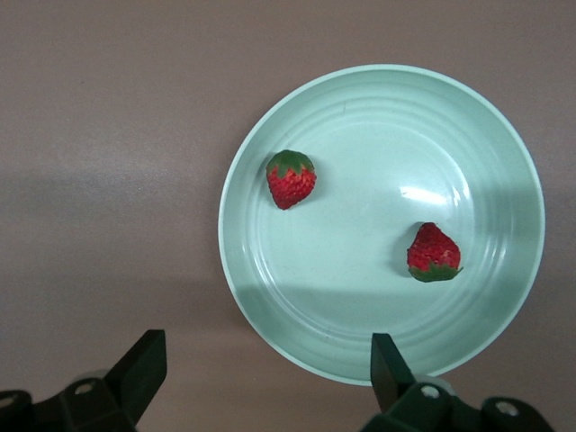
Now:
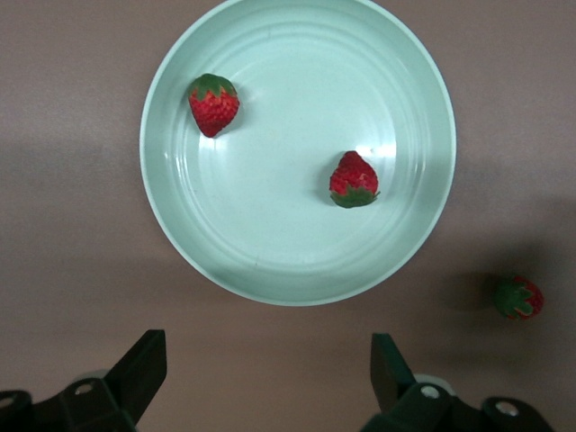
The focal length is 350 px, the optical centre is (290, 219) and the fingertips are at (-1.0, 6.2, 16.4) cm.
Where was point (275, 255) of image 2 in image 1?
[347, 327]
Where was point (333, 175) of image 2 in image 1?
[412, 249]
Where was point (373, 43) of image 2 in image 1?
[449, 115]
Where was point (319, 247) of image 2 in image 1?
[391, 320]
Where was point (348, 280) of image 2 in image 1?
[425, 357]
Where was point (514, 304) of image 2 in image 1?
out of view
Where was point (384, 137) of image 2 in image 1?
[462, 207]
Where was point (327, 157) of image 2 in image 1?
[402, 229]
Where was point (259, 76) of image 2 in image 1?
[333, 148]
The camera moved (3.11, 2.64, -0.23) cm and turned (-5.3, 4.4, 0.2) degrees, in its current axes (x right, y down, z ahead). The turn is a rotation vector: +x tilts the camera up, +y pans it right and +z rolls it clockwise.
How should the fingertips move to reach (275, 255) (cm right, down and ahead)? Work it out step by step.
In image 1: (347, 327)
Lens distortion: small
Corrected for the turn = (347, 327) rotated by (5.3, -4.4, -0.2) degrees = (319, 291)
Shift in x = 319 - 275 = 44 px
Pixels from centre = 319 - 290 = 29 px
Depth = (focal length × move right - pixels from centre × move ahead) / shift = (350 × 3.11 - 29 × (-0.23)) / 44 = (1088.5 - (-6.67)) / 44 = 1095.17 / 44 = 24.9 cm
Right of the camera = (x - centre x) × depth / focal length = (275 - 290) × 24.9 / 350 = -1.1 cm
Down from the camera = (y - centre y) × depth / focal length = (255 - 219) × 24.9 / 350 = 2.6 cm
From the fingertips = (right, down, depth) - fingertips = (-1.1, 2.6, 24.9) - (-1.0, 6.2, 16.4) = (-0.1, -3.6, 8.5) cm
Between the fingers? no
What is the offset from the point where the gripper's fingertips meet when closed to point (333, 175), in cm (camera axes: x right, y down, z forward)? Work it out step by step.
In image 1: (412, 249)
Lens distortion: small
Corrected for the turn = (412, 249) rotated by (5.3, -4.4, -0.2) degrees = (382, 216)
Shift in x = 382 - 333 = 49 px
Pixels from centre = 382 - 290 = 92 px
Depth = (focal length × move right - pixels from centre × move ahead) / shift = (350 × 3.11 - 92 × (-0.23)) / 49 = (1088.5 - (-21.16)) / 49 = 1109.66 / 49 = 22.6 cm
Right of the camera = (x - centre x) × depth / focal length = (333 - 290) × 22.6 / 350 = 2.8 cm
Down from the camera = (y - centre y) × depth / focal length = (175 - 219) × 22.6 / 350 = -2.8 cm
From the fingertips = (right, down, depth) - fingertips = (2.8, -2.8, 22.6) - (-1.0, 6.2, 16.4) = (3.8, -9.0, 6.2) cm
Between the fingers? no
